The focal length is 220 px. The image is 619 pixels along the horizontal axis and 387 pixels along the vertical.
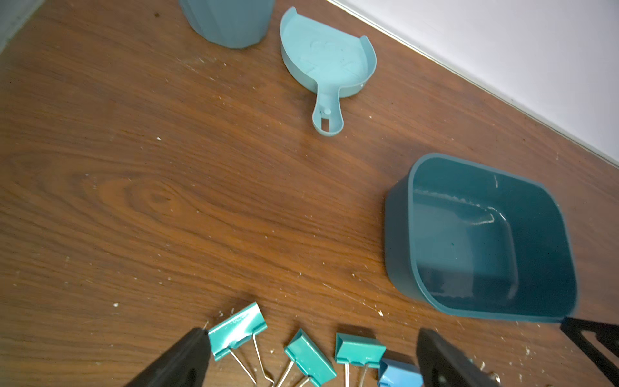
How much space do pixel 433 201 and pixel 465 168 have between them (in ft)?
0.219

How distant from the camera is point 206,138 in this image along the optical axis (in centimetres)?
25.3

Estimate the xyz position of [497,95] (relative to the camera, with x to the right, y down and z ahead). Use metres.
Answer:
(0.379, -0.210, 0.438)

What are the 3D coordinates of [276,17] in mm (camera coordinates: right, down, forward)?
(-49, -262, 321)

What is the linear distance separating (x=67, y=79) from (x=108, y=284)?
20.6cm

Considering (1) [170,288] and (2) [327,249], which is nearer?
(1) [170,288]

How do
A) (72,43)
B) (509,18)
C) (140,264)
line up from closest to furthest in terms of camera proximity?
(140,264)
(72,43)
(509,18)

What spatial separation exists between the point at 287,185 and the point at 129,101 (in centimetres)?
19.4

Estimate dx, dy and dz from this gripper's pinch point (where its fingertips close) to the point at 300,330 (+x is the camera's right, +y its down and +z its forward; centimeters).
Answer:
(-1.0, 7.2, 13.5)

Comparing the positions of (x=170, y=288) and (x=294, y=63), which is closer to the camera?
(x=170, y=288)

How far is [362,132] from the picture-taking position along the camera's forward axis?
319mm

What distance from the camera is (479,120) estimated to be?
16.06 inches

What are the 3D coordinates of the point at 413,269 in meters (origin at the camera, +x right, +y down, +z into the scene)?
(0.101, 0.057, 0.211)

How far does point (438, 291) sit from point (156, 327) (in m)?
0.325

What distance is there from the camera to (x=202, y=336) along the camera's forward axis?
0.282 ft

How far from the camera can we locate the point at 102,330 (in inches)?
7.45

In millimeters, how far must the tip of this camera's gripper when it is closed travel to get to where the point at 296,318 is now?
154

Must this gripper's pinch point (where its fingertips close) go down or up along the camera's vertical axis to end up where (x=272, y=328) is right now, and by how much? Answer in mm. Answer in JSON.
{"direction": "down", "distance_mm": 68}

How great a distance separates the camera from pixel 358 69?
33.2 cm

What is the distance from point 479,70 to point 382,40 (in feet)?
0.666

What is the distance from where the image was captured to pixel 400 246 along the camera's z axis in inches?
9.40

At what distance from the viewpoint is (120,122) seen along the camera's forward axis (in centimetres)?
23.2

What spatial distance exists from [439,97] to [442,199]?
190 millimetres

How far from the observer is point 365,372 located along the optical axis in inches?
9.45

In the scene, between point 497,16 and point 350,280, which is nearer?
point 350,280

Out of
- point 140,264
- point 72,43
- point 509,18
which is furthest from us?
point 509,18

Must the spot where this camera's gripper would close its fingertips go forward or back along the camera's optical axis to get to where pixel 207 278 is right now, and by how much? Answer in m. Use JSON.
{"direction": "forward", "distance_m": 0.125}
